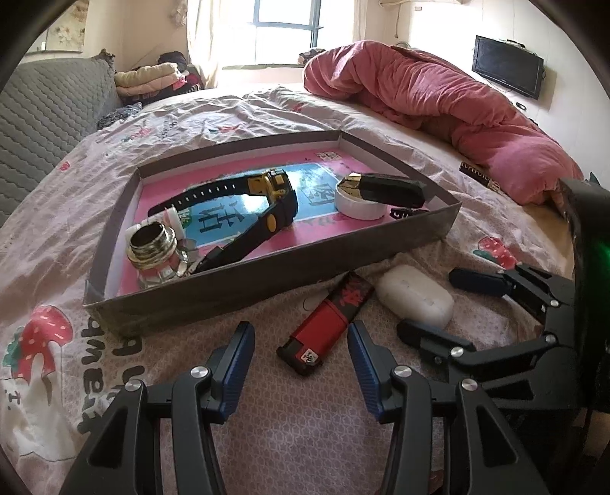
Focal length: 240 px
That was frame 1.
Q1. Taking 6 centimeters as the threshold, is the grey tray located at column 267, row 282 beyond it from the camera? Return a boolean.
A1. True

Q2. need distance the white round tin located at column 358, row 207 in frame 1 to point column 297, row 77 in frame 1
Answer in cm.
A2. 310.4

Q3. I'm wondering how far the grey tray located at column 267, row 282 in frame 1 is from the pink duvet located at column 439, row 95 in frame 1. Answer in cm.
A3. 63.0

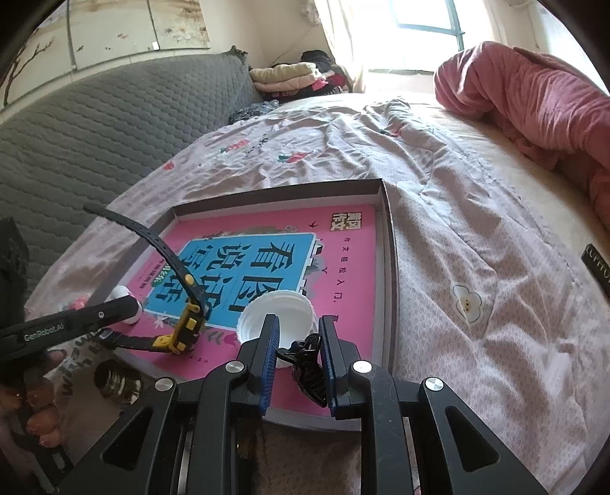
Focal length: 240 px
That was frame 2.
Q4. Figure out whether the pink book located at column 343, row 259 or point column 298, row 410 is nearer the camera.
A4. point column 298, row 410

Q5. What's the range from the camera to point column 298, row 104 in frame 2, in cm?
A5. 118.4

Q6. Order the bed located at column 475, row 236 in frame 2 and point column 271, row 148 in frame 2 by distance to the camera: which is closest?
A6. bed located at column 475, row 236 in frame 2

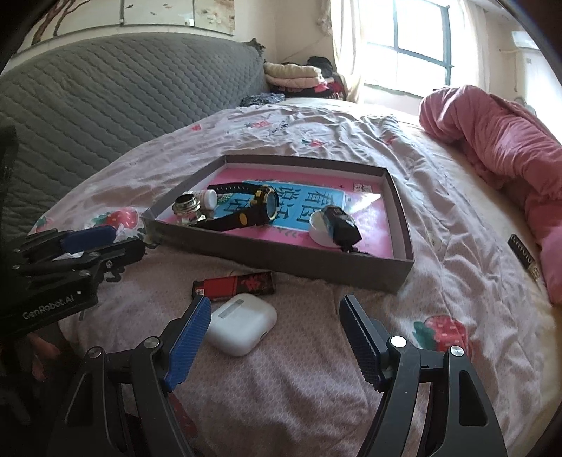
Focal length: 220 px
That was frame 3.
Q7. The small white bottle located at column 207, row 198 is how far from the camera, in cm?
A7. 27.1

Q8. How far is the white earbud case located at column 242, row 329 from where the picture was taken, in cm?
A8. 14.8

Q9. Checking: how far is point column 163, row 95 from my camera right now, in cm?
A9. 69.4

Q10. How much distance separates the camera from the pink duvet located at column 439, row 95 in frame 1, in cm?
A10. 39.6

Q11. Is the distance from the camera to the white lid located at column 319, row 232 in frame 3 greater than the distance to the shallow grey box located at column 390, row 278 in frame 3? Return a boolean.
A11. True

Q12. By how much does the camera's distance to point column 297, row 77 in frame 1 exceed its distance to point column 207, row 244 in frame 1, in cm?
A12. 206.1

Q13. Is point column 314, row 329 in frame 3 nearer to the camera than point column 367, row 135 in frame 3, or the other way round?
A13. point column 314, row 329 in frame 3

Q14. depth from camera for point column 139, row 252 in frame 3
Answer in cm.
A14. 14.2

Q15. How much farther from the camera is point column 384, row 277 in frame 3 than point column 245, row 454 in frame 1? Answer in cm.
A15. 8.7

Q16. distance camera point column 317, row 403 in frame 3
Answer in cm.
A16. 11.0

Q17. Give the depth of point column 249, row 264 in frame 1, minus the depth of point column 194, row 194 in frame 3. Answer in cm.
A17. -15.7

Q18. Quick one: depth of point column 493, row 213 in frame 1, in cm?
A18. 21.9

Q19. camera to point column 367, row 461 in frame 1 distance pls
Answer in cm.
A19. 8.4

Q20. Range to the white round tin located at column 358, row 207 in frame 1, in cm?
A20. 19.0

